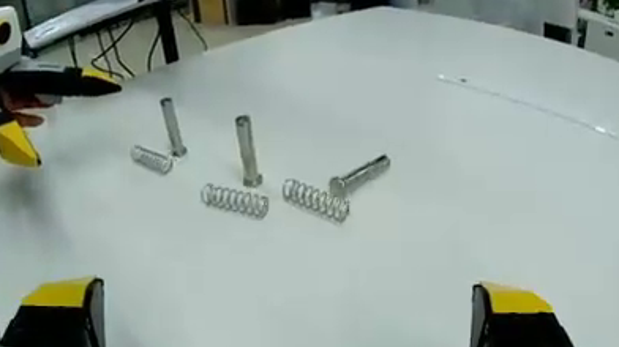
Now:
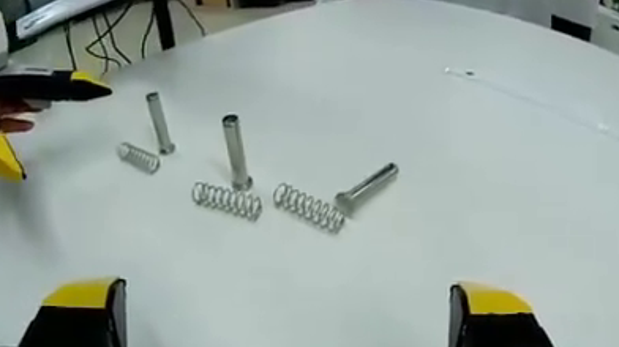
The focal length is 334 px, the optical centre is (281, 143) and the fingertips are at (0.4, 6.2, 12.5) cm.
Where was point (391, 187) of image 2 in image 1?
[383, 177]
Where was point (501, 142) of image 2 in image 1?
[492, 141]
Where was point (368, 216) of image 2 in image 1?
[362, 204]
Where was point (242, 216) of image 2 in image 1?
[249, 214]
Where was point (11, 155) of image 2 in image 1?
[26, 141]
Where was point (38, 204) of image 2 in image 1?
[49, 204]
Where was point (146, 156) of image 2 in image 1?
[159, 159]
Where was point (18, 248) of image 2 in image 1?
[30, 242]
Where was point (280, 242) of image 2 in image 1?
[285, 237]
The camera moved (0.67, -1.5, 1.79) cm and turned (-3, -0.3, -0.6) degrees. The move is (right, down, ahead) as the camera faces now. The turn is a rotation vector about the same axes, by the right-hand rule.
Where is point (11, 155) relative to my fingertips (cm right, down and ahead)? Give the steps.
In image 1: (26, 141)
Lens distortion: too large to triangulate
Depth by eye ≈ 18.1 cm
Right of the camera ≈ -19.2 cm
Down from the camera ≈ 0.9 cm
Offset = (right, down, depth) − fingertips = (-19.2, 0.9, 18.1) − (0.4, 6.2, 12.5) = (-19.6, -5.3, 5.6) cm
Between the fingers? no
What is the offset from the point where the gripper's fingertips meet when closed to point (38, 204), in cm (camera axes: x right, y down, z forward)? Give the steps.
In image 1: (49, 204)
Lens distortion: too large to triangulate
Depth by eye ≈ 24.7 cm
Right of the camera ≈ -22.5 cm
Down from the camera ≈ 5.7 cm
Offset = (right, down, depth) − fingertips = (-22.5, 5.7, 24.7) − (0.4, 6.2, 12.5) = (-22.9, -0.5, 12.2) cm
Between the fingers? no
